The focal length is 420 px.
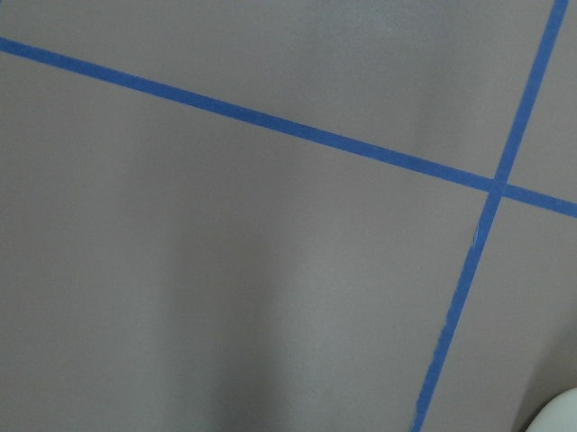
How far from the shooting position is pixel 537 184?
30.7 cm

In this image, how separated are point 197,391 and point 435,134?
27.0cm

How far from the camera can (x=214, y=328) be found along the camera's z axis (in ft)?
1.072

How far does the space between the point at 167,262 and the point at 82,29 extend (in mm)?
186

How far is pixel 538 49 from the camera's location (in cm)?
29.8

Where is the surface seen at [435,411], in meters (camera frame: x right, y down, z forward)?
(0.114, 0.155, 0.326)

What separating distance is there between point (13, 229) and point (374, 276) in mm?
284

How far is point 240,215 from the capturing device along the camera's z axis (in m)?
0.318

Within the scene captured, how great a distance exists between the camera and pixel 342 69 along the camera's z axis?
305 mm

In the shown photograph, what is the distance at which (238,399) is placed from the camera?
331mm

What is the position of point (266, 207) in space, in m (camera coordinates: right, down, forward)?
(-0.018, -0.005, 0.316)

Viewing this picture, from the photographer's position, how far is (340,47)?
304 mm

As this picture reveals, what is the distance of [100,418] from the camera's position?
1.107ft

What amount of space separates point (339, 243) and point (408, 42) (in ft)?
0.509

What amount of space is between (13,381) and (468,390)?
363mm

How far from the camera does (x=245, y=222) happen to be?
0.318 meters

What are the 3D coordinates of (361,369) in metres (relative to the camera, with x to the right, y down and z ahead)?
(0.056, 0.121, 0.325)

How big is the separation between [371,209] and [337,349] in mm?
113

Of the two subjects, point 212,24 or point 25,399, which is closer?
point 212,24

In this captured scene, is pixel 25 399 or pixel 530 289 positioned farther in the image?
pixel 25 399
